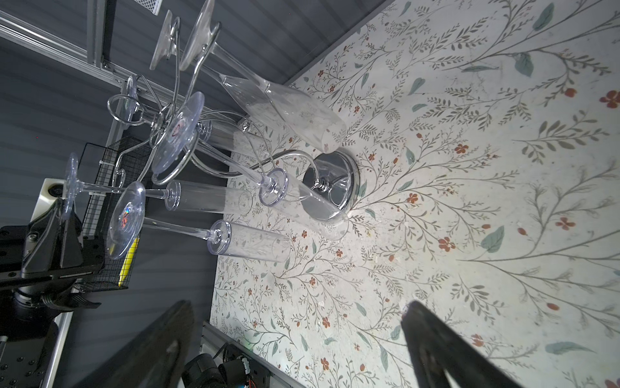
Is the distance from the camera to the spot at pixel (472, 360) greater than the distance to the spot at pixel (72, 44)?
[A] No [B] Yes
Answer:
[A]
Where along the depth axis is the spot at pixel (65, 222), counting from the camera?
[A] 26.0 cm [B] 64.9 cm [C] 102.5 cm [D] 41.1 cm
Answer:
[A]
Identify the one closer to the camera: the spot at pixel (396, 83) or the spot at pixel (88, 259).
[A] the spot at pixel (396, 83) [B] the spot at pixel (88, 259)
Answer:
[B]
The spot at pixel (512, 40) vs the spot at pixel (281, 340), which is nearer the lens?
[A] the spot at pixel (512, 40) [B] the spot at pixel (281, 340)
Answer:
[A]
Determine the distance from the spot at pixel (512, 40) to the spot at pixel (472, 360).
[A] 39.5 cm [B] 68.0 cm [C] 116.9 cm [D] 201.0 cm
Answer:
[A]
If you stretched a string from the spot at pixel (396, 83) straight to the spot at pixel (281, 340), how long would it be?
[A] 55.3 cm [B] 109.1 cm [C] 215.1 cm
Answer:
[A]
